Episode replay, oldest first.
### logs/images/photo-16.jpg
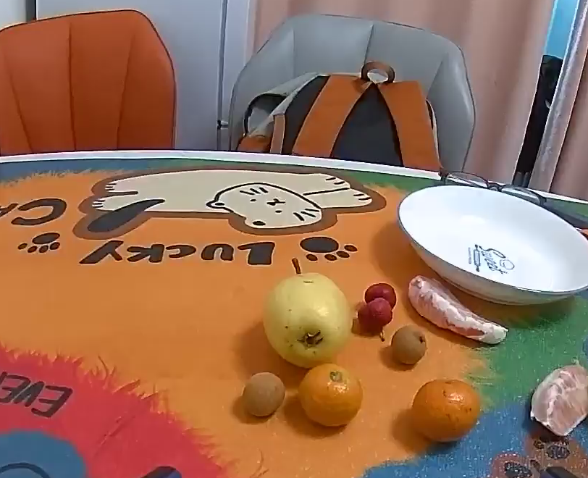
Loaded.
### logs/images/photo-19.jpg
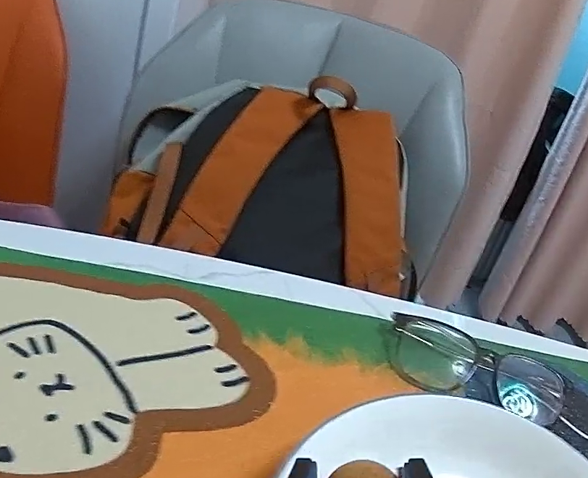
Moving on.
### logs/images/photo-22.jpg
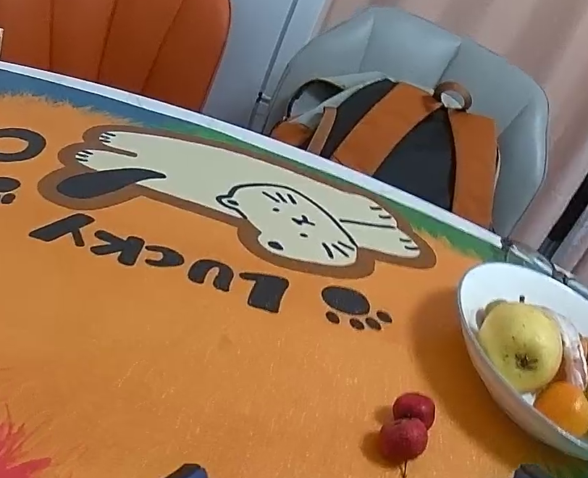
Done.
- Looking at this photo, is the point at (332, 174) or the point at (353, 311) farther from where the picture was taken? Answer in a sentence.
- Seen from the camera, of the point at (332, 174) and the point at (353, 311) the further one is the point at (332, 174).
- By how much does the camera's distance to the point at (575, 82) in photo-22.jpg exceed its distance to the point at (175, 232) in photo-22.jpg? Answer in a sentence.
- The front-to-back separation from the point at (175, 232) in photo-22.jpg back to the point at (575, 82) in photo-22.jpg is 1.06 metres.
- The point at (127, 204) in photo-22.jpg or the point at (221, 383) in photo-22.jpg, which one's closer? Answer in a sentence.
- In the depth comparison of the point at (221, 383) in photo-22.jpg and the point at (127, 204) in photo-22.jpg, the closer one is the point at (221, 383) in photo-22.jpg.
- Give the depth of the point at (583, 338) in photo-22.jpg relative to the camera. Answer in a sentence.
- The range from the camera to the point at (583, 338) in photo-22.jpg is 0.40 metres.
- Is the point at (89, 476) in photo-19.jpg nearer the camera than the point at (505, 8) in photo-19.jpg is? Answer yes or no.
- yes
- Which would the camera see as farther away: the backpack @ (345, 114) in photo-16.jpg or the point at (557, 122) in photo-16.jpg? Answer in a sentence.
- Between the backpack @ (345, 114) in photo-16.jpg and the point at (557, 122) in photo-16.jpg, the object deeper in the scene is the point at (557, 122) in photo-16.jpg.
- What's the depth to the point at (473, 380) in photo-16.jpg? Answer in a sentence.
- The picture puts the point at (473, 380) in photo-16.jpg at a depth of 0.37 metres.
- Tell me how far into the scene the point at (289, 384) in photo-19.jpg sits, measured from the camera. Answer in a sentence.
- Relative to the camera, the point at (289, 384) in photo-19.jpg sits at a depth of 0.32 metres.
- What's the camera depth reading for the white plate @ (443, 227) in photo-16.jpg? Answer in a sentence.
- The white plate @ (443, 227) in photo-16.jpg is at a depth of 0.54 metres.
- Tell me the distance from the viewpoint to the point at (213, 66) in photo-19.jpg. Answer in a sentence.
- The point at (213, 66) in photo-19.jpg has a depth from the camera of 0.72 metres.
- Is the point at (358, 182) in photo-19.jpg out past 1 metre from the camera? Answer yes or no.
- no
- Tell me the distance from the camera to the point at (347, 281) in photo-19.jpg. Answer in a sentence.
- The camera depth at the point at (347, 281) in photo-19.jpg is 0.59 metres.
